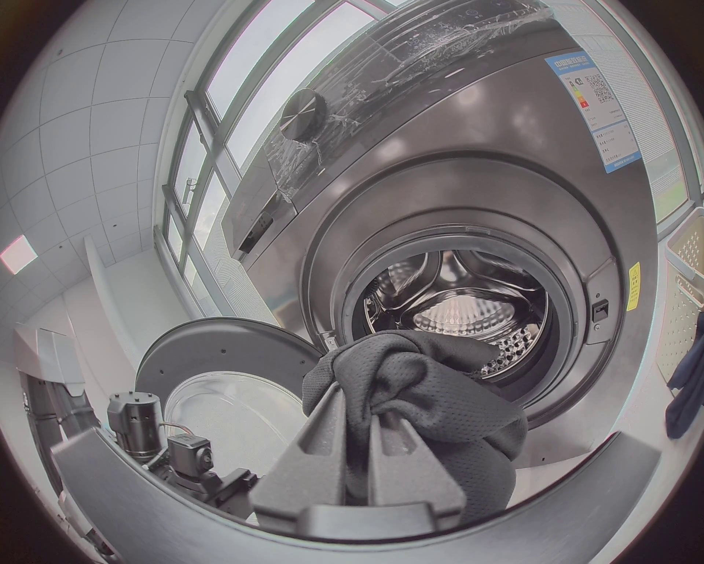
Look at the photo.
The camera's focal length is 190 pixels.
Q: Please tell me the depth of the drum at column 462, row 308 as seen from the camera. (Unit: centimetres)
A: 49 cm
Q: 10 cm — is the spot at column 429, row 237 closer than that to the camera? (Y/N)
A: N
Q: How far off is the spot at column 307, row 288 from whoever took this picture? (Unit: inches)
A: 12 in
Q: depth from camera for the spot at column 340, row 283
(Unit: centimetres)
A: 26 cm
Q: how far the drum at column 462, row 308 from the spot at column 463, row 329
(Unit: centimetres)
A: 6 cm
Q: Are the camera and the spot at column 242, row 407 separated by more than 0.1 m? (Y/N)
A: Y
